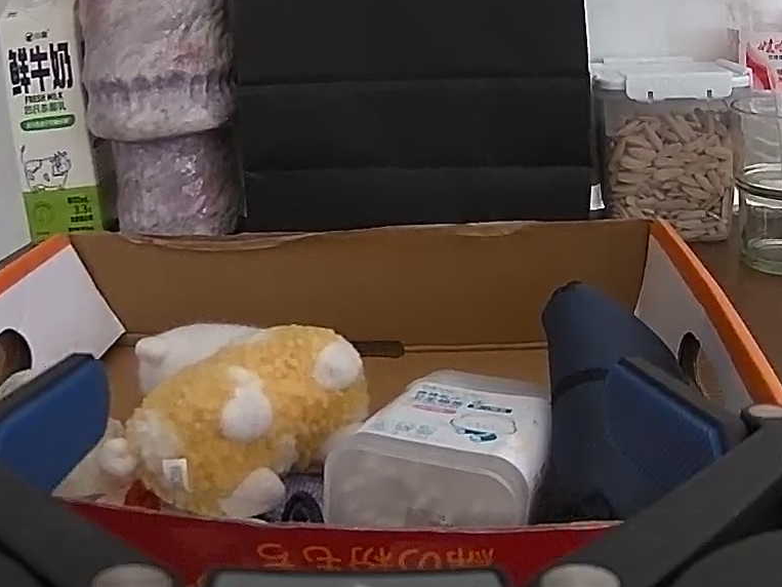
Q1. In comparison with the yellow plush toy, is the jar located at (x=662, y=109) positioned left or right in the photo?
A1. right

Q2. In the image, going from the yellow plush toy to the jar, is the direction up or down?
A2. up

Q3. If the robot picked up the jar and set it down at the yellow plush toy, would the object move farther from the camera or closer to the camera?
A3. closer

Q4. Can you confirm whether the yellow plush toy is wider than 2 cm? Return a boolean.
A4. true

